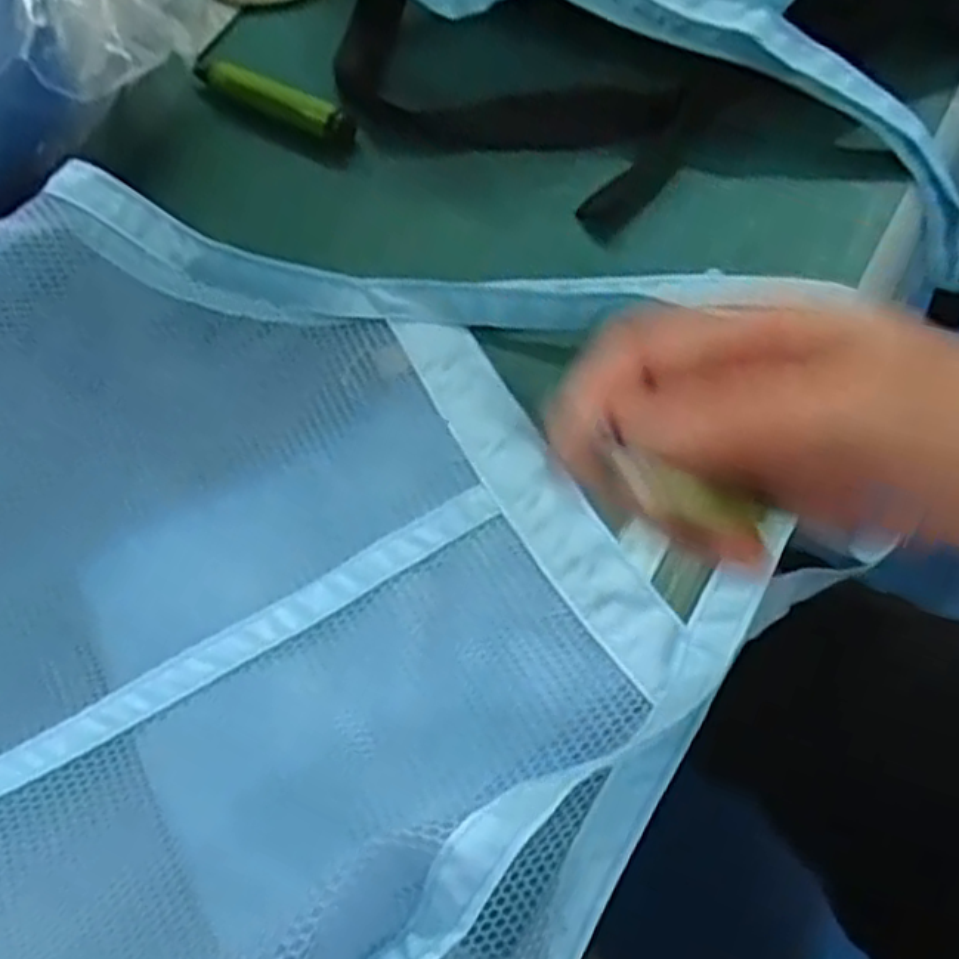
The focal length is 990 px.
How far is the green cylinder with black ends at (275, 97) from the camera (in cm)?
54.5
